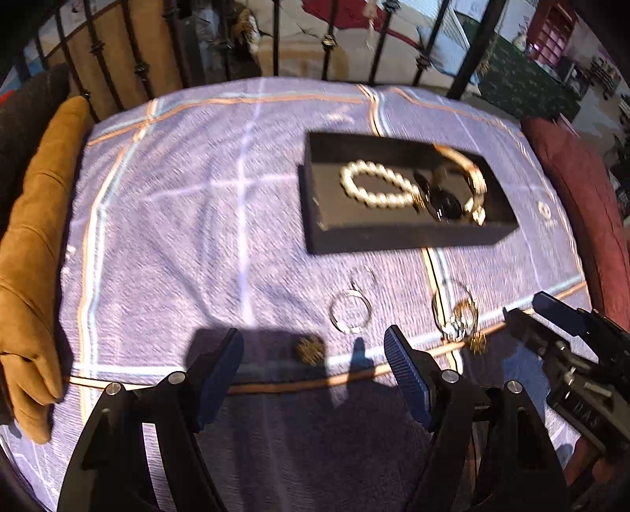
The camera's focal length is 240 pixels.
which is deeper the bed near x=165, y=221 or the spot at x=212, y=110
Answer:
The spot at x=212, y=110.
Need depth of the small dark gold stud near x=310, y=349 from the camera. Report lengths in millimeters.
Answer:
~150 mm.
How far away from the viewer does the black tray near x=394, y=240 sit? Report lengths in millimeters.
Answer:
~170 mm.
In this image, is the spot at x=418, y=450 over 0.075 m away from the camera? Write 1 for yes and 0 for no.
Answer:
1
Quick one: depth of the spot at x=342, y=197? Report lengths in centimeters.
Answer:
~20.0 cm.
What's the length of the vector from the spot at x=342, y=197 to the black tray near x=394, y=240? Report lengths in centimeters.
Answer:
~6.1 cm.
